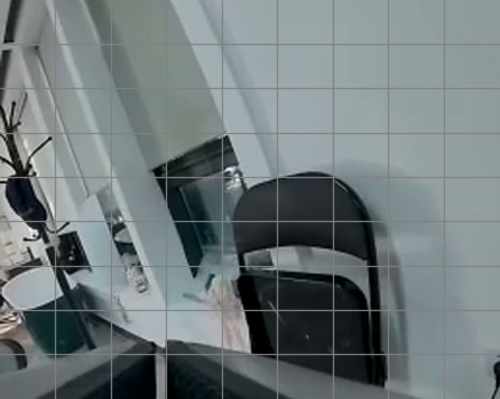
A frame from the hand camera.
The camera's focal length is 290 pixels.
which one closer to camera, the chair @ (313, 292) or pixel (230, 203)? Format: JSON {"answer": "chair @ (313, 292)"}
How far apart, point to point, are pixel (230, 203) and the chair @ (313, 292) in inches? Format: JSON {"answer_in": 30}
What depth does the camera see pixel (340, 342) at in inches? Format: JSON {"answer_in": 28}
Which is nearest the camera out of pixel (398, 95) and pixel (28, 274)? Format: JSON {"answer": "pixel (398, 95)"}
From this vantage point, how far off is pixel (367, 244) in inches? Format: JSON {"answer_in": 25}
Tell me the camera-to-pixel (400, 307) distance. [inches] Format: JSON {"answer_in": 30}
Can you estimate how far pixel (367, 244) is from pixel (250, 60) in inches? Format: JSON {"answer_in": 22}
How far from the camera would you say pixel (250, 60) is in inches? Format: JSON {"answer_in": 31}
